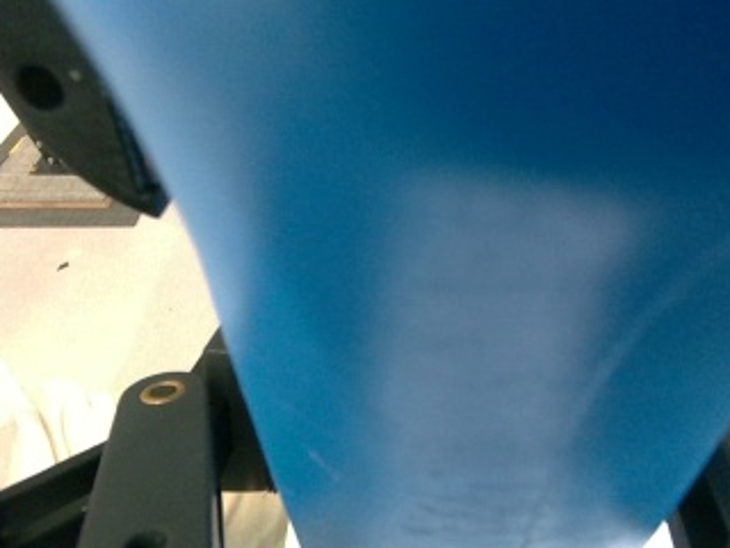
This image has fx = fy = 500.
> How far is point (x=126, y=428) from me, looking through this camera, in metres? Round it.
About 0.07 metres.
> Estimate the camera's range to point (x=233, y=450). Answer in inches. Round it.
Roughly 3 inches.
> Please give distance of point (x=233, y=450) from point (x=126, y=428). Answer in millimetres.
Around 20 millimetres.
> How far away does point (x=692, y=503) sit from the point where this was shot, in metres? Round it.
It's about 0.07 metres away.
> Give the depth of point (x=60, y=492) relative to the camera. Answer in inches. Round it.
3 inches.
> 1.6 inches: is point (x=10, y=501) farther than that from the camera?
yep
